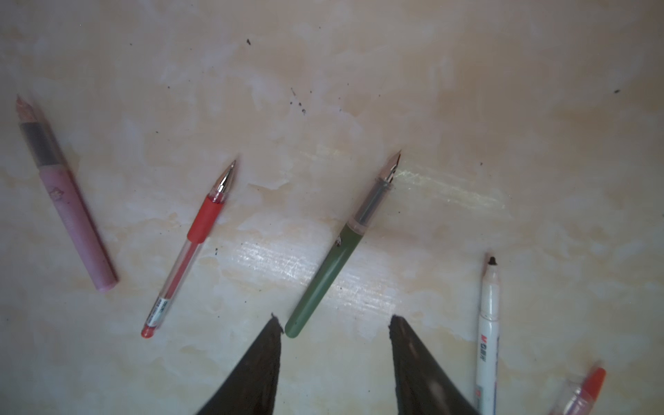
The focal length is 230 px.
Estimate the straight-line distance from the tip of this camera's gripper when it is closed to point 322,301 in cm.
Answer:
5.6

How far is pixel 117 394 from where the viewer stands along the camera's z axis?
187mm

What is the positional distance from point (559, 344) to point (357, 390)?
12.5 centimetres

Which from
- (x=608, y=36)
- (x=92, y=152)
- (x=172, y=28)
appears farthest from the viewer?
(x=92, y=152)

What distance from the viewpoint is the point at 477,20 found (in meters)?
0.110

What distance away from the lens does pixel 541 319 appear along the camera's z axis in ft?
0.436

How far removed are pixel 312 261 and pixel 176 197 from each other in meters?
0.095

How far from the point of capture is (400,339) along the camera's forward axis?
8.2cm

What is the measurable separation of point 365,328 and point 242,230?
9.7 cm

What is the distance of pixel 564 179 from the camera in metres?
0.118

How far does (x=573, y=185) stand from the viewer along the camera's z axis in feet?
0.386

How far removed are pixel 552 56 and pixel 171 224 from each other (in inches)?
8.98

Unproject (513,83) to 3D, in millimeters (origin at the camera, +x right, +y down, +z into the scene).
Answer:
(87, -52, 113)

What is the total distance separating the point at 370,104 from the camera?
123mm

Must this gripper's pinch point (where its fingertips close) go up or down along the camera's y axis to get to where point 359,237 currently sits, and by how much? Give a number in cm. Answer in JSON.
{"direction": "up", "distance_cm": 3.0}

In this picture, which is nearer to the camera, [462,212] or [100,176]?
[462,212]

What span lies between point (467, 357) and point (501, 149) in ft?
0.387

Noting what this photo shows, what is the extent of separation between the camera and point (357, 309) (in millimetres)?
146

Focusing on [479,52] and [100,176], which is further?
[100,176]

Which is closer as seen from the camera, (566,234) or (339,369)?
(566,234)

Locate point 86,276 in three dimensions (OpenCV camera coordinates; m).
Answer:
(-0.182, 0.054, 0.169)

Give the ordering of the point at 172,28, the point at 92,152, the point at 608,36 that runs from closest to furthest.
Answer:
1. the point at 608,36
2. the point at 172,28
3. the point at 92,152

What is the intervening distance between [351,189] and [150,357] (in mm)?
195

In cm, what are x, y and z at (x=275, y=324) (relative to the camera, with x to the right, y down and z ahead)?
(-2.3, 4.5, 8.7)

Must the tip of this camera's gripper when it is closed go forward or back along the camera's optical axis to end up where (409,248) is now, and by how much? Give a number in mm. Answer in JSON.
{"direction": "forward", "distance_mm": 41}

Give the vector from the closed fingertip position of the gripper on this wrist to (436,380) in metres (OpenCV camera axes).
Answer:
(0.028, -0.004, -0.032)

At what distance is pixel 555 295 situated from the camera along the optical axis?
129 mm
